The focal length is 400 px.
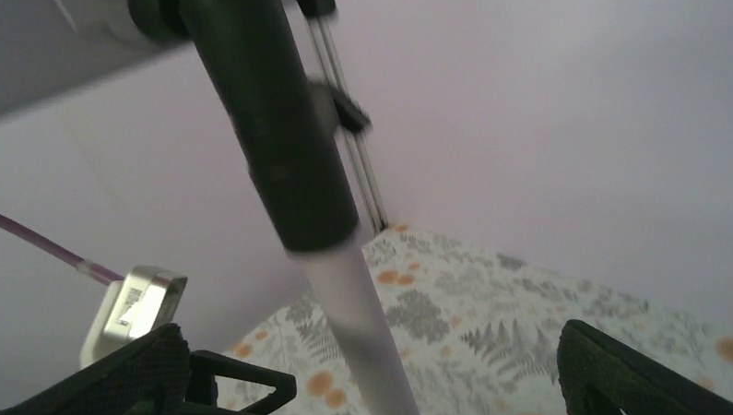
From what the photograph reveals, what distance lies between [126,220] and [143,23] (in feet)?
1.940

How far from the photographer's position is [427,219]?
32.59 inches

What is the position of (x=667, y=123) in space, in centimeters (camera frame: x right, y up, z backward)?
(32.3, 9.0, -41.9)

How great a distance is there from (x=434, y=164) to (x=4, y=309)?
26.71 inches

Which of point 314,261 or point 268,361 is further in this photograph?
point 268,361

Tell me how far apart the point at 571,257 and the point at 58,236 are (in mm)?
753

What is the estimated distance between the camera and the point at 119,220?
597 mm

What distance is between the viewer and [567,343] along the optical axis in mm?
90

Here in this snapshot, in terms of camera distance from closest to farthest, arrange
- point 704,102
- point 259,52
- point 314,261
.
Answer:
point 259,52
point 314,261
point 704,102

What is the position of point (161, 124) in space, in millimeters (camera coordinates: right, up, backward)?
(-316, 129, -609)

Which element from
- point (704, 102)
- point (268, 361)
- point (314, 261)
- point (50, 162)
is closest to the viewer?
point (314, 261)

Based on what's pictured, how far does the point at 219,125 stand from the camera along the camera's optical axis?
0.667 metres

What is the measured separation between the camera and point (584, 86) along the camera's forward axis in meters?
0.462

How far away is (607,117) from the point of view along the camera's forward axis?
0.461 m

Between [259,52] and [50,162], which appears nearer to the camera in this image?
[259,52]

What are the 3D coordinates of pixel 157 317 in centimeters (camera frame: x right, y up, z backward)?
(-11.8, -6.2, -22.2)

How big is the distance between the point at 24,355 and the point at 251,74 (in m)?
0.696

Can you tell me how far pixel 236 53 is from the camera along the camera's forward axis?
87mm

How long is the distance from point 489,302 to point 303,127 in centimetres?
59.8

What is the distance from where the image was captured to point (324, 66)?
775 mm

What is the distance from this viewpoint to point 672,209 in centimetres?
46.2

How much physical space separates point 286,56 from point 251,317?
749mm

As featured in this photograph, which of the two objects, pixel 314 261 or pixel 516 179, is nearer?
pixel 314 261
